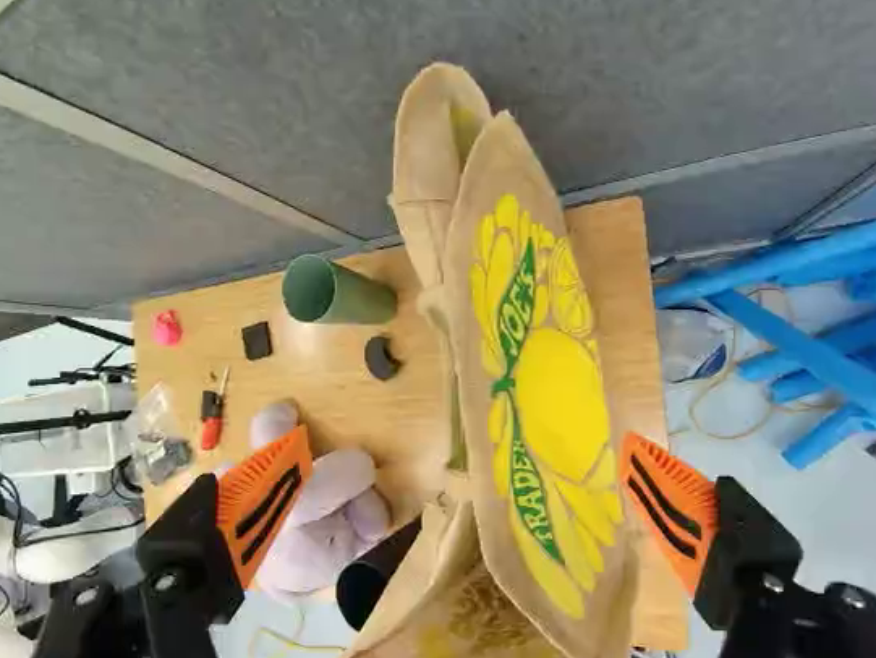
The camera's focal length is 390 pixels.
Does a 3cm opening suffice to grasp the green cup across its width?
Options: Yes | No
No
How long is the green cup please?
Options: 16.8cm | 10.9cm
16.8cm
how far away is the green cup from the camera in this shot
Options: 117.1cm | 55.5cm
55.5cm
Roughly how far is the green cup at 363,297 from the plush toy at 339,517 in the actual scene?
Options: 32.3cm | 54.5cm
32.3cm
